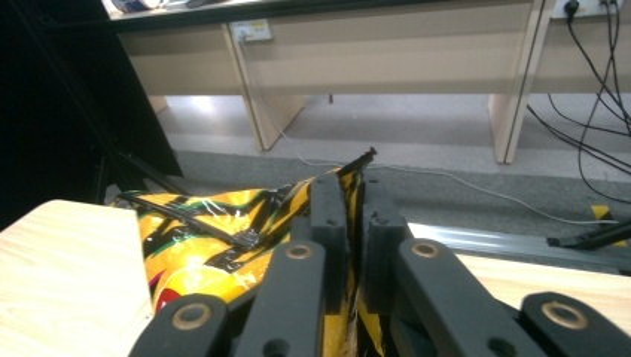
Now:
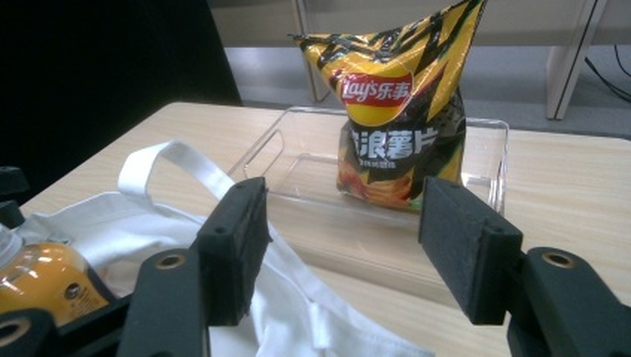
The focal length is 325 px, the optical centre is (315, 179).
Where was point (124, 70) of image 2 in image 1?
[24, 132]
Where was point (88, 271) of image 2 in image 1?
out of view
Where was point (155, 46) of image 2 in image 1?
[67, 103]
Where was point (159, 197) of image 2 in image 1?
out of view
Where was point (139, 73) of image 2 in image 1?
[46, 134]
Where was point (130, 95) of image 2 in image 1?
[34, 161]
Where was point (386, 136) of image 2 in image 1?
out of view
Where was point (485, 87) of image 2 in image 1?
[435, 130]
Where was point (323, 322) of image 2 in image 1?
out of view
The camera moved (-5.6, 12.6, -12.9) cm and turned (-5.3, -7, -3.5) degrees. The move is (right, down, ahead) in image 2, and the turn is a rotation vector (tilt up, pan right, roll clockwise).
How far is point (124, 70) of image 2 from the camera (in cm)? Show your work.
Match in image 1: (24, 132)
Lens distortion: small
Corrected for the turn = (24, 132) rotated by (5.3, 7, 3.5) degrees = (88, 91)
Shift in x = 88 − 124 = -36 px
Pixels from centre = 88 − 315 = -227 px
Depth = (focal length × move right − pixels from centre × move ahead) ÷ shift = (325 × (-5.6) − (-227) × (-12.9)) ÷ (-36) = (-1820 − 2928.3) ÷ (-36) = -4748.3 ÷ (-36) = 131.9 cm
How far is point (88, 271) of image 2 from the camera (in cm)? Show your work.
Match in image 1: out of view, so can't triangulate
Depth ≈ 22.4 cm
